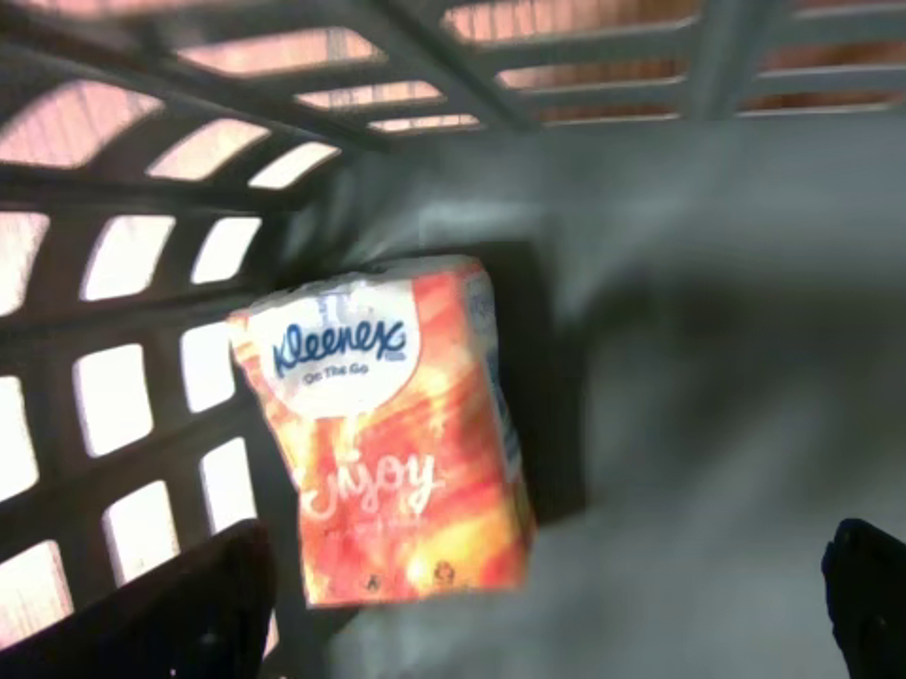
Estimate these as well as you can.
### Describe the move, relative to the hand, that would put the fingertips at the orange Kleenex tissue pack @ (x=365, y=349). Give it in cm. A rough figure will do. Answer in a sentence.
In the end effector's own frame, reaching the orange Kleenex tissue pack takes a move of 4 centimetres left, 2 centimetres up and 4 centimetres forward.

